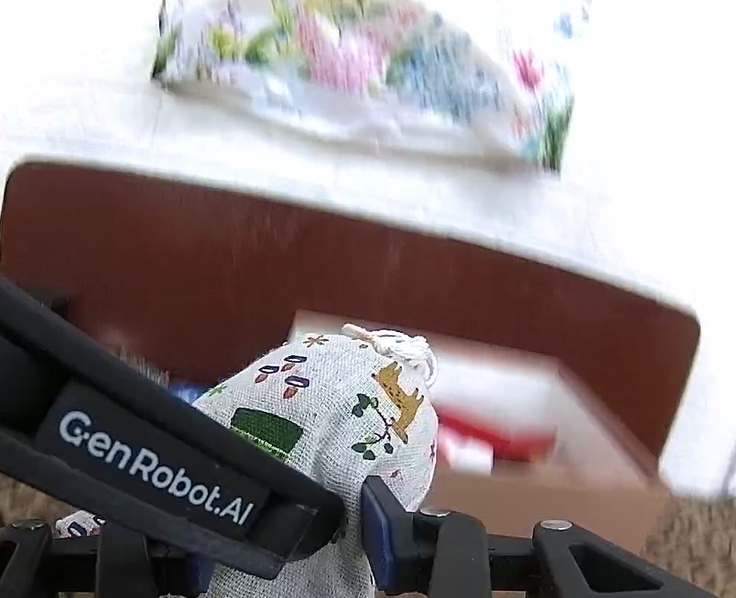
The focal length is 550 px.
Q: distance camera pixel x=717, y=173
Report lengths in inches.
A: 26.0 in.
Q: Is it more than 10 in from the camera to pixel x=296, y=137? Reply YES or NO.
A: YES.
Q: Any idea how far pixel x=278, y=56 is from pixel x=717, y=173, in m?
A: 0.604 m.
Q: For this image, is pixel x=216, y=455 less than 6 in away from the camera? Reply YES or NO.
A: YES.
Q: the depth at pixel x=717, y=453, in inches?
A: 28.7 in.
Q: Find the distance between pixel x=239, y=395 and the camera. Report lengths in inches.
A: 5.8 in.
